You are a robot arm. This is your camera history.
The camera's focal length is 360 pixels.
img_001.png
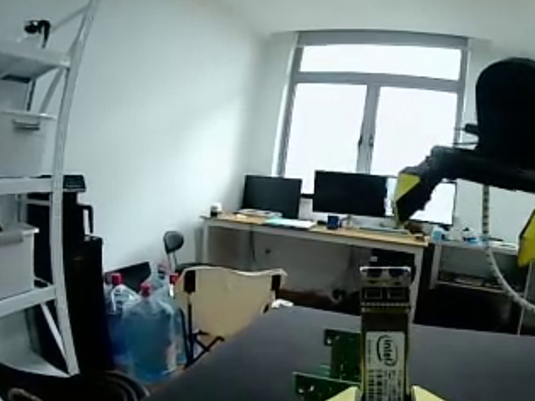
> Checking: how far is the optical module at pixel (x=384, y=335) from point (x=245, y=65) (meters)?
3.49
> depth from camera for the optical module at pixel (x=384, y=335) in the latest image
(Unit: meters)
0.10
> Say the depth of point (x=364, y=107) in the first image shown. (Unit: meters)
3.18
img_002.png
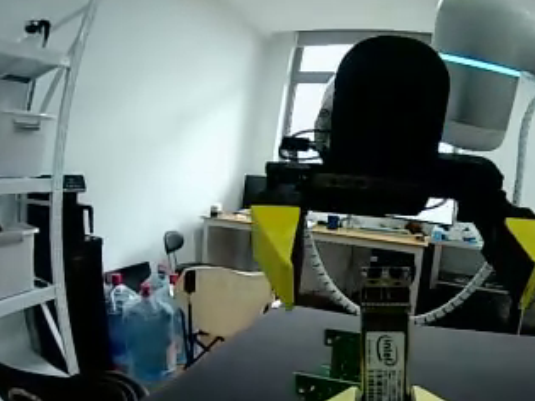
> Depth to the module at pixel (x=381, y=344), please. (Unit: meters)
0.09
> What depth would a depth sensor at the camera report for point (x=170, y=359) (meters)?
1.72
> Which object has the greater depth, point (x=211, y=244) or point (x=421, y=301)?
point (x=211, y=244)
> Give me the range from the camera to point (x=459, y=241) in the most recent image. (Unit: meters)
2.28
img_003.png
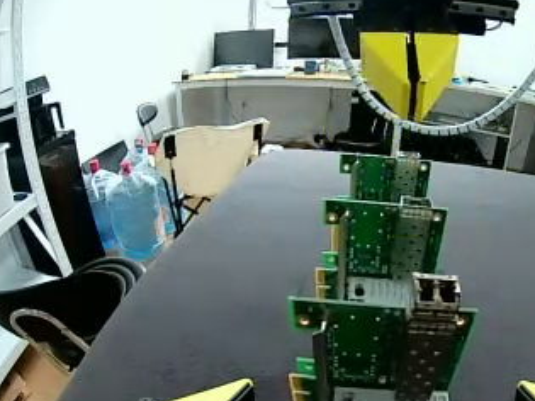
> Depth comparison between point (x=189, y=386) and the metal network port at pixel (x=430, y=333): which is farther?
point (x=189, y=386)
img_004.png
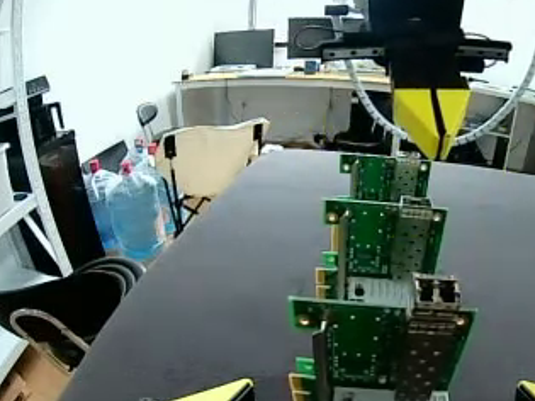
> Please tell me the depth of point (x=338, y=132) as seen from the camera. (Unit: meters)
3.02
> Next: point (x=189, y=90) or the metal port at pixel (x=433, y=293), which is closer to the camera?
metal port at pixel (x=433, y=293)
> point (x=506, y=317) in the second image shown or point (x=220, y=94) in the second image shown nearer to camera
point (x=506, y=317) in the second image shown
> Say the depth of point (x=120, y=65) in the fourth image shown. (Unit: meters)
2.24
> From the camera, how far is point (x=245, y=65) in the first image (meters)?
3.31
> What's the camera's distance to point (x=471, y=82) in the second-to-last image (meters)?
2.24
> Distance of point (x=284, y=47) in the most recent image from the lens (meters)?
3.05
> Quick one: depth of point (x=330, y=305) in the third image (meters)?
0.11
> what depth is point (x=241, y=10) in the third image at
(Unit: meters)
3.06
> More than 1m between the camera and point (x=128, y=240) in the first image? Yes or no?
Yes.
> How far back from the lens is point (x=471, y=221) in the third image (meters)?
0.43
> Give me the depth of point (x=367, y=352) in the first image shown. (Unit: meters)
0.10
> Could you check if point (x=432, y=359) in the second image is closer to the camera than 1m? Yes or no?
Yes.
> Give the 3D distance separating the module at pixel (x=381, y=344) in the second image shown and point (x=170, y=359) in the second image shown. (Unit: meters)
1.88
